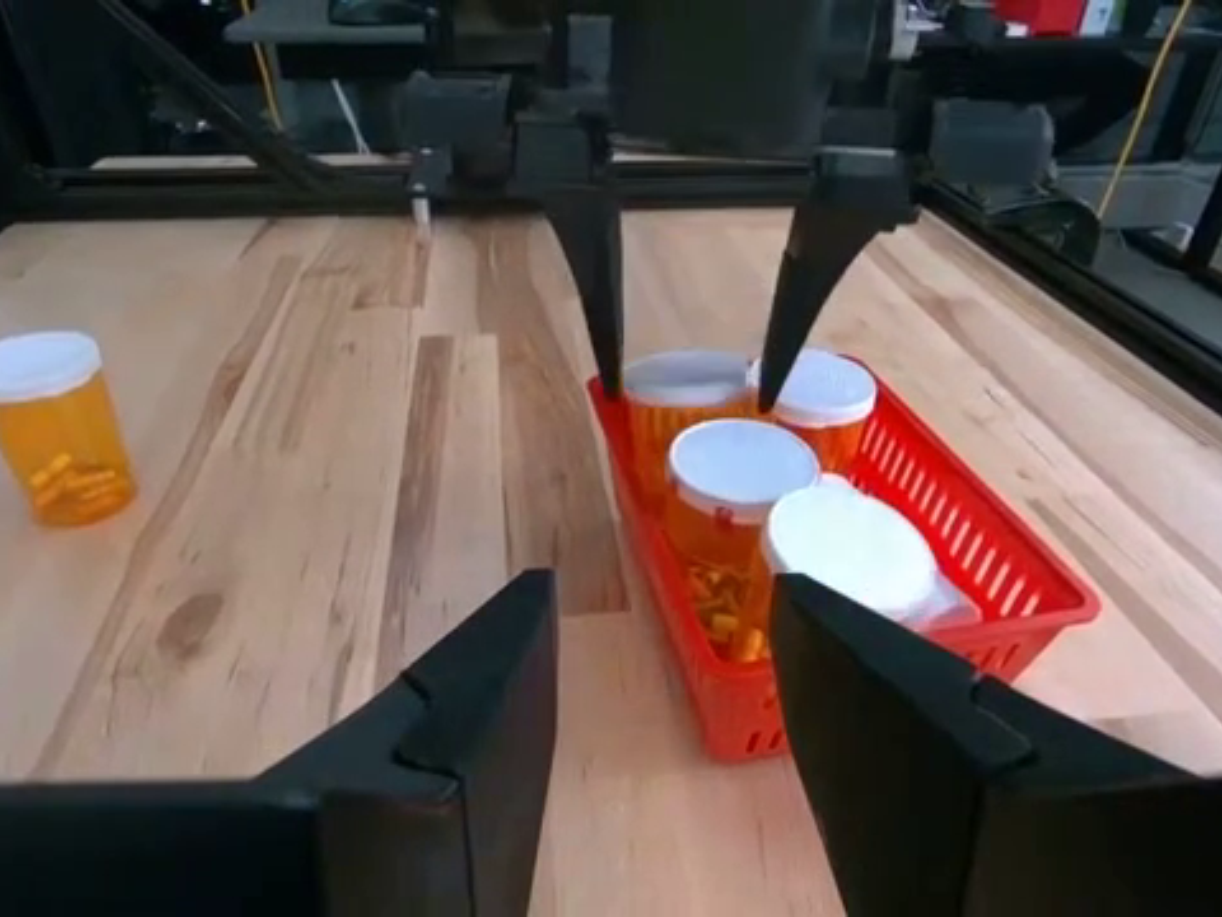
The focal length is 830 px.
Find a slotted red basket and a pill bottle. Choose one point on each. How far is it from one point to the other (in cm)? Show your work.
Slotted red basket: at (1009, 574), depth ≈ 24.4 cm
Pill bottle: at (31, 378), depth ≈ 29.5 cm
Gap across the image ≈ 33.2 cm
Depth gap = 29.5 - 24.4 = 5.1 cm
Total distance = √(gap across the image² + depth gap²) = √(33.2² + 5.1²) = 33.6 cm
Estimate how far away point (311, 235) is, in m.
0.610
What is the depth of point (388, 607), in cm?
29.4
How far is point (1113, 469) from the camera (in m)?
0.374
